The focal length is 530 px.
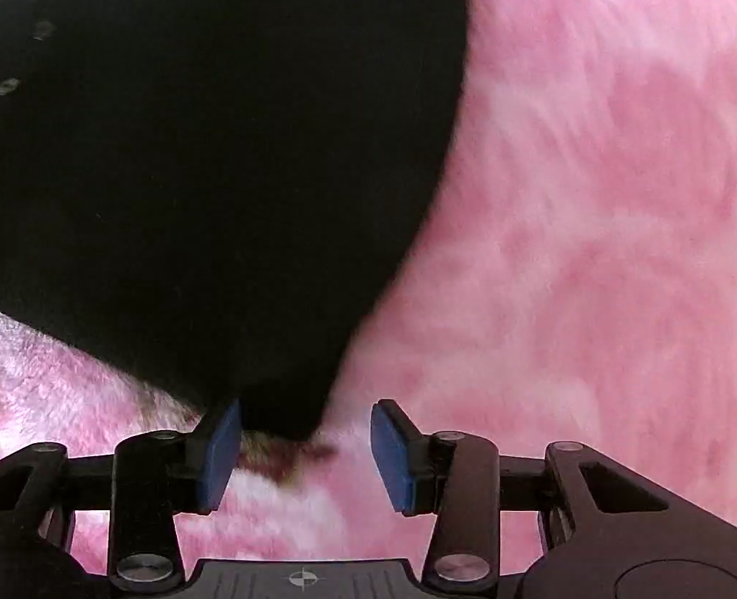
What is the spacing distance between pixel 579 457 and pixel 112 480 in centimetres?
8.2

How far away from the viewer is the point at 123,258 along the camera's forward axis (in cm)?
18.0

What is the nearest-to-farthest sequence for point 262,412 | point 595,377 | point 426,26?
point 262,412 → point 595,377 → point 426,26

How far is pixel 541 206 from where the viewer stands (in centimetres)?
22.0

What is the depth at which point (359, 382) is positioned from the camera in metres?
0.183

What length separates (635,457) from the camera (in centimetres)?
19.2

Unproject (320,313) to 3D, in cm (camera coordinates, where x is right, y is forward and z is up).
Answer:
(-1.7, 18.6, -0.5)

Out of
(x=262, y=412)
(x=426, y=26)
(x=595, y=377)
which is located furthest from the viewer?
(x=426, y=26)

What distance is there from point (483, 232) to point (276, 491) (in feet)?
0.407

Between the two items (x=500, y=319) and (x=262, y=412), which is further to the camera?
(x=500, y=319)

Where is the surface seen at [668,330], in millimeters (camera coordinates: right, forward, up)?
(133, 212, -14)

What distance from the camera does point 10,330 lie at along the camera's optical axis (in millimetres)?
170

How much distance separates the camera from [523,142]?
0.231 meters

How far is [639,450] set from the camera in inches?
7.59

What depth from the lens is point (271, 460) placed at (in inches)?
6.73

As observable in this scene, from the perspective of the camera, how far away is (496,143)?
228 mm

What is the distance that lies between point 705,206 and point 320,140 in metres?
0.200

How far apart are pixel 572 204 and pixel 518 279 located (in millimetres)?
49

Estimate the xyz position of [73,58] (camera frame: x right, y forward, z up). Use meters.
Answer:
(-0.126, 0.194, 0.107)

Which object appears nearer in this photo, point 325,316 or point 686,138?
point 325,316

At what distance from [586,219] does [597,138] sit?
0.050 meters

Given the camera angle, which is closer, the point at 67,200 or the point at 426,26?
the point at 67,200

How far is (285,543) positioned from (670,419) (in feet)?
0.529
